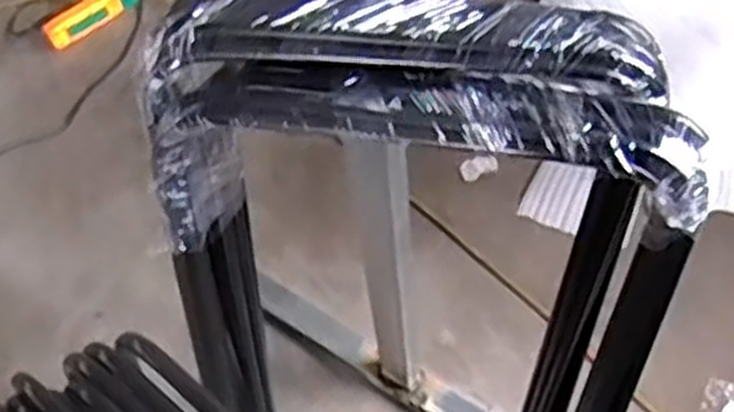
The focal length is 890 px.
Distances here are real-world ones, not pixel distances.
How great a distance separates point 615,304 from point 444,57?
0.744 ft

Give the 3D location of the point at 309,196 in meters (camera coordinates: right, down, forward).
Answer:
(-0.099, -0.015, 1.535)

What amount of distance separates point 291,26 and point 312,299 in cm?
88.1

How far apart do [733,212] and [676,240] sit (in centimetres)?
102.2

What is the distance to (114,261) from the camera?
1.44 m

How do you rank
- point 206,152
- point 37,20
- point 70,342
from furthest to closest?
point 37,20
point 70,342
point 206,152

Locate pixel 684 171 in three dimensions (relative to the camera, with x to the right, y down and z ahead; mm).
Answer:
(188, -21, 528)

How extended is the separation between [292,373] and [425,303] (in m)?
0.23

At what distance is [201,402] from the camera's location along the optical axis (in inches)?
16.98

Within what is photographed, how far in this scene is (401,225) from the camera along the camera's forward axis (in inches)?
34.86

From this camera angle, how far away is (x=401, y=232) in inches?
35.25

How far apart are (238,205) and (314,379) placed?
728 millimetres

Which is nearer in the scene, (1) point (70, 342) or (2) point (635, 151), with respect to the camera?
(2) point (635, 151)

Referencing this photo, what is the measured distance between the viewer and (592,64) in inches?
21.48

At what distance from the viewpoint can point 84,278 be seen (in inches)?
56.42

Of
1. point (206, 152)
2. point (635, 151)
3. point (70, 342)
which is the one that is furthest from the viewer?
point (70, 342)

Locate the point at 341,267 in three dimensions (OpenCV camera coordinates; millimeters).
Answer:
(-40, 100, 1418)

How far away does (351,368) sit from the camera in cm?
133.8

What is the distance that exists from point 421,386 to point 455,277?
0.689 feet

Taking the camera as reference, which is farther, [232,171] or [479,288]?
[479,288]

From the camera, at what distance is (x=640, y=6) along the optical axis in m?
1.70

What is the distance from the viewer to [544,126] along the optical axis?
0.53m

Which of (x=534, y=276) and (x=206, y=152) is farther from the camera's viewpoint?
(x=534, y=276)
